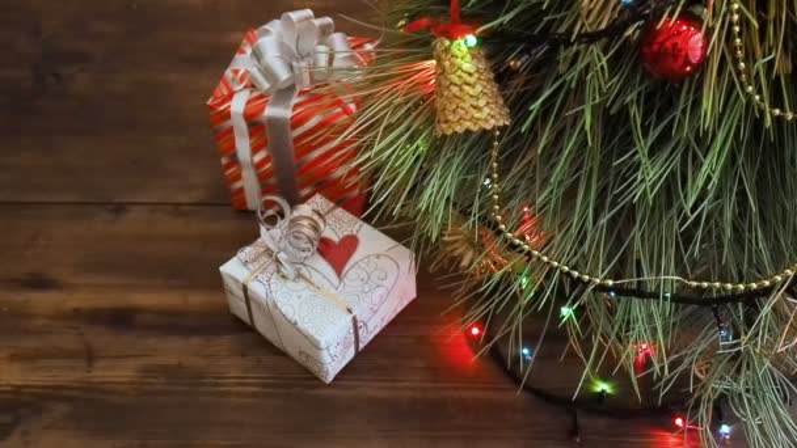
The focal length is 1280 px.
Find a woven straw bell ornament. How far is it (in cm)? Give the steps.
Position in the image: (466, 89)
Edge pixels: (447, 38), (479, 130)
Span in the image = √((479 − 447)² + (130 − 38)²) = 97 px
Actual span ≈ 6.9 cm
Distance = focal length × actual span / span in the image = 1280 × 6.9 / 97 = 91.1 cm
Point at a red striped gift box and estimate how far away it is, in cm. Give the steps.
Position in the image: (307, 136)
Edge pixels: (207, 101), (359, 173)
Span in the image = √((359 − 207)² + (173 − 101)²) = 168 px
Actual span ≈ 16.1 cm
Distance = focal length × actual span / span in the image = 1280 × 16.1 / 168 = 122.7 cm
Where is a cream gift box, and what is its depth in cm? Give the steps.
Position in the image: (324, 291)
Edge pixels: (233, 313), (414, 269)
Span in the image = √((414 − 233)² + (313 − 269)²) = 186 px
Actual span ≈ 16.8 cm
Distance = focal length × actual span / span in the image = 1280 × 16.8 / 186 = 115.6 cm
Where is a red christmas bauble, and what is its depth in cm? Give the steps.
Position in the image: (674, 47)
Edge pixels: (646, 68), (701, 28)
Span in the image = √((701 − 646)² + (68 − 28)²) = 68 px
Actual span ≈ 4.6 cm
Distance = focal length × actual span / span in the image = 1280 × 4.6 / 68 = 86.6 cm
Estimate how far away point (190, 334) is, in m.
1.201
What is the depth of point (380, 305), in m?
1.164
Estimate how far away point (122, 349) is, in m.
1.192
